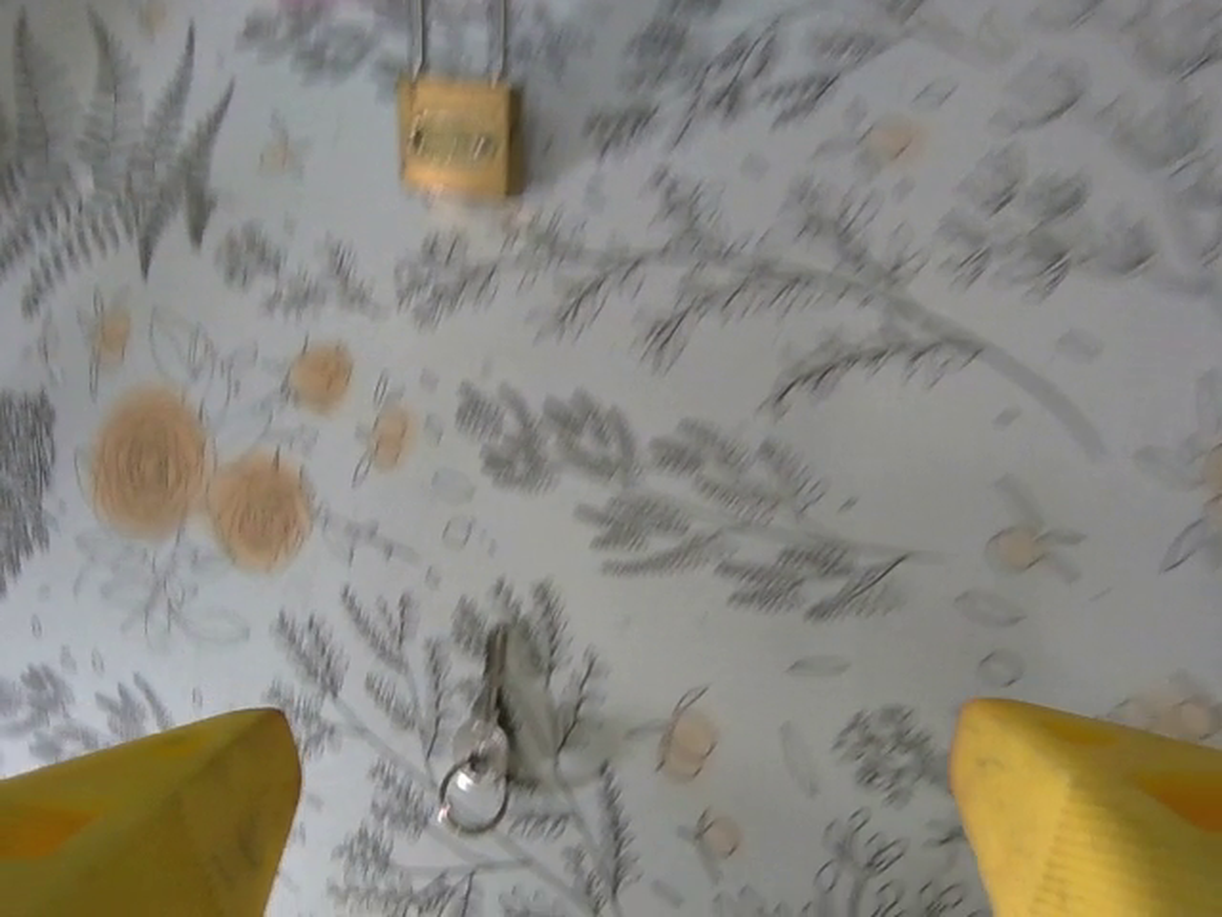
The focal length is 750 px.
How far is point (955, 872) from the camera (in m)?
0.138
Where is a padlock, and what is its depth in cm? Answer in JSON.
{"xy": [461, 144], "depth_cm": 17.1}
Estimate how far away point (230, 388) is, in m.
0.198
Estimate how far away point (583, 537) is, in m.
0.166
